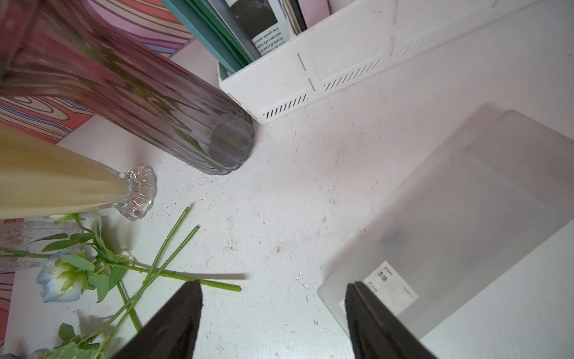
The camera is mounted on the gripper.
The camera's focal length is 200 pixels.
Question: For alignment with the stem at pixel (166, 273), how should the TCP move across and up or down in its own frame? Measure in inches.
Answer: 6.8 inches left, 6.7 inches down.

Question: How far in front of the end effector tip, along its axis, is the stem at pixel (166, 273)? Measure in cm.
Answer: 15.1 centimetres.

